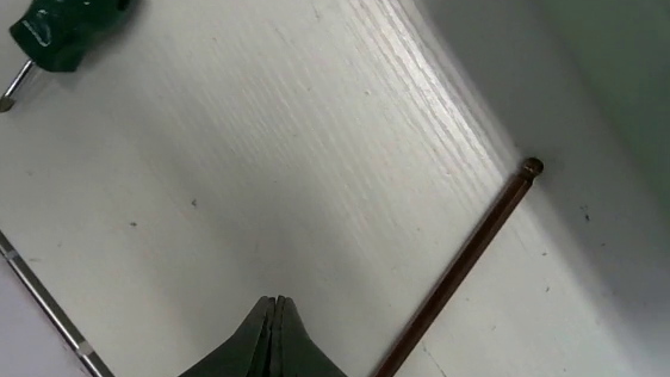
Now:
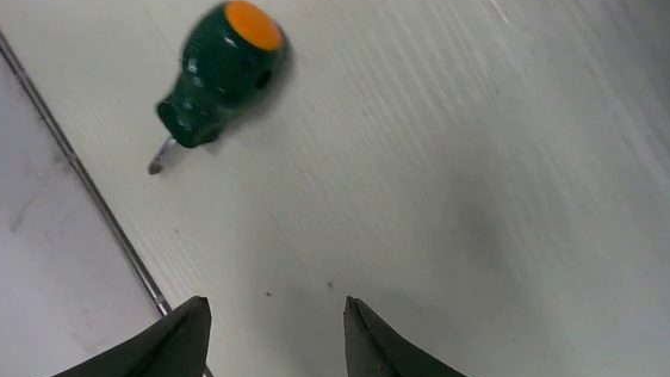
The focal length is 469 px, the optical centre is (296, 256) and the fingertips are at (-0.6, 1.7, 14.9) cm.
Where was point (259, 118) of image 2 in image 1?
[117, 48]
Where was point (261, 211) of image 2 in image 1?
[122, 140]
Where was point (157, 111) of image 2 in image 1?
[13, 33]
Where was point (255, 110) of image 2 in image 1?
[114, 39]
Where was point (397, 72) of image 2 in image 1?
[239, 2]
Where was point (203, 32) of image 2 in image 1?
out of view
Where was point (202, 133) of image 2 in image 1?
[62, 55]
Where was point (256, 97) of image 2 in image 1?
[116, 23]
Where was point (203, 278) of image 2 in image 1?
[62, 219]
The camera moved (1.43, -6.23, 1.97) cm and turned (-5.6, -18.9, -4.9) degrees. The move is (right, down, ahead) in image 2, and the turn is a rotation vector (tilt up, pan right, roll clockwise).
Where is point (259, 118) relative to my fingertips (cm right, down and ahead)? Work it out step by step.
In image 1: (117, 48)
Lens distortion: small
Corrected for the turn = (117, 48) rotated by (5.6, 18.9, 4.9) degrees = (295, -3)
Shift in y = -3 - 118 = -121 px
Pixels from centre = -3 - 256 = -259 px
Depth = (focal length * move down - pixels from centre * move ahead) / shift = (469 * (-6.23) - (-259) * 1.97) / (-121) = (-2921.87 - (-510.23)) / (-121) = -2411.64 / (-121) = 19.9 cm
Right of the camera = (x - centre x) * depth / focal length = (259 - 296) * 19.9 / 469 = -1.6 cm
Down from the camera = (y - centre y) * depth / focal length = (118 - 256) * 19.9 / 469 = -5.9 cm
Offset = (right, down, depth) - fingertips = (-1.6, -5.9, 19.9) - (-0.6, 1.7, 14.9) = (-1.0, -7.6, 5.0) cm
Would the fingertips close on that exact spot? no
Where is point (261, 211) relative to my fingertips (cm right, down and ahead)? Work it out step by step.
In image 1: (122, 140)
Lens distortion: small
Corrected for the turn = (122, 140) rotated by (5.6, 18.9, 4.9) degrees = (293, 91)
Shift in y = 91 - 211 = -120 px
Pixels from centre = 91 - 256 = -165 px
Depth = (focal length * move down - pixels from centre * move ahead) / shift = (469 * (-6.23) - (-165) * 1.97) / (-120) = (-2921.87 - (-325.05)) / (-120) = -2596.82 / (-120) = 21.6 cm
Right of the camera = (x - centre x) * depth / focal length = (261 - 296) * 21.6 / 469 = -1.6 cm
Down from the camera = (y - centre y) * depth / focal length = (211 - 256) * 21.6 / 469 = -2.1 cm
Offset = (right, down, depth) - fingertips = (-1.6, -2.1, 21.6) - (-0.6, 1.7, 14.9) = (-1.0, -3.8, 6.7) cm
Would the fingertips close on that exact spot? no
